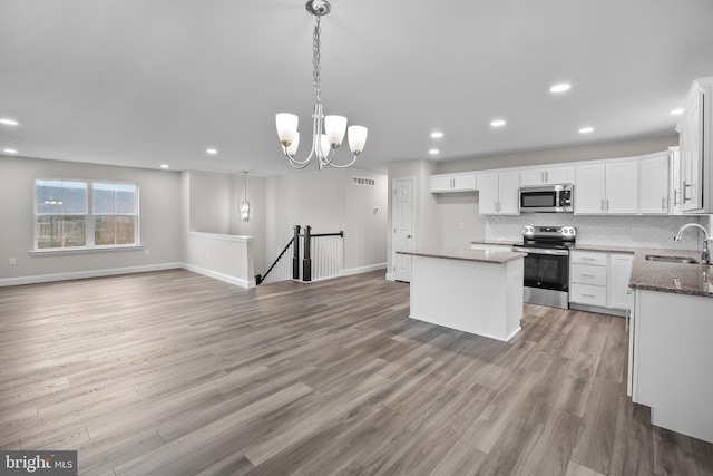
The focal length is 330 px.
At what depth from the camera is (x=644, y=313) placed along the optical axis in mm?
2213

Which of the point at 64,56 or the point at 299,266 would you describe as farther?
the point at 299,266

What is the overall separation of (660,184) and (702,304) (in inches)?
124

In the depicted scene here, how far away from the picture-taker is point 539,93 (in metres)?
3.09

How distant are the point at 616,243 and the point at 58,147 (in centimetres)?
896

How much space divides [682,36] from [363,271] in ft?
21.4

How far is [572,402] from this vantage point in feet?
7.97

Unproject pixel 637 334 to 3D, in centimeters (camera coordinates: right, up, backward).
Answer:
(190, -65, -224)

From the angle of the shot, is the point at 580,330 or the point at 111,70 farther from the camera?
the point at 580,330

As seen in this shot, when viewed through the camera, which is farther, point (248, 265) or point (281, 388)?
point (248, 265)

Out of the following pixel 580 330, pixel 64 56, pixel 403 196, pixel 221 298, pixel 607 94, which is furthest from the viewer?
pixel 403 196

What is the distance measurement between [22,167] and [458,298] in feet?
27.4

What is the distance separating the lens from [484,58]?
245 centimetres

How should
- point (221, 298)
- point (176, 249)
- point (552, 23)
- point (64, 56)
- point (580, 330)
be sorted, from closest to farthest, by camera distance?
point (552, 23) → point (64, 56) → point (580, 330) → point (221, 298) → point (176, 249)

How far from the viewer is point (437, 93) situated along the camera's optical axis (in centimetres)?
312

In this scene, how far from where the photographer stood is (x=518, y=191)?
18.0 feet

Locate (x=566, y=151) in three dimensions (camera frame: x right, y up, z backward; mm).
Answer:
(3357, 1389, -5324)

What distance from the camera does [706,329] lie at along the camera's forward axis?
6.64ft

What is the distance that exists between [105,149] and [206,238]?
2.56m

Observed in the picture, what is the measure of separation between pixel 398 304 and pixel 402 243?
2.07 metres

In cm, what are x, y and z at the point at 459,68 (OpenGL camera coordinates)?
(81, 133, -261)

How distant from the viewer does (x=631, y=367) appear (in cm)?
230

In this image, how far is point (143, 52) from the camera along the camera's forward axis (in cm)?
237
